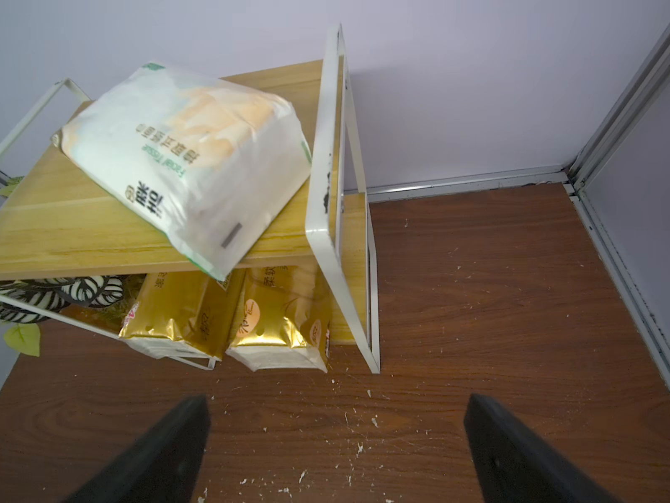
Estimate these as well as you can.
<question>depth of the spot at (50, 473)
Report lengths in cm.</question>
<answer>Roughly 44.3 cm.</answer>
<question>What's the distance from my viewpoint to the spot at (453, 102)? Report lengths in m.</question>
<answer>I'd say 0.465 m.</answer>
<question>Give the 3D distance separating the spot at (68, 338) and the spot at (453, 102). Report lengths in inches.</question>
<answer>That's roughly 33.8 in.</answer>
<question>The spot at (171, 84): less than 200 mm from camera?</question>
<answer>yes</answer>
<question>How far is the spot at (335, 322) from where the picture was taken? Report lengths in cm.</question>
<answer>Estimated at 30.7 cm.</answer>
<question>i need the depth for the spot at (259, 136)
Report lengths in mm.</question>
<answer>133 mm or so.</answer>
